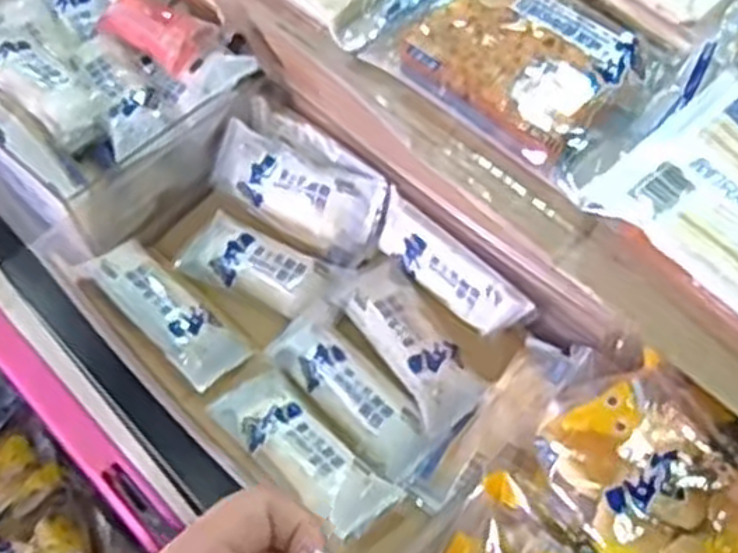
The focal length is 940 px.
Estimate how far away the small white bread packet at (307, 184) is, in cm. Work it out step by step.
Edge pixels: (214, 162), (378, 230)
Actual size ~ 11.9 cm
Size in the image = sqrt((378 - 214)**2 + (230 - 162)**2) = 178 px
Distance = focal length * actual size / size in the image = 940 * 11.9 / 178 = 62.8 cm
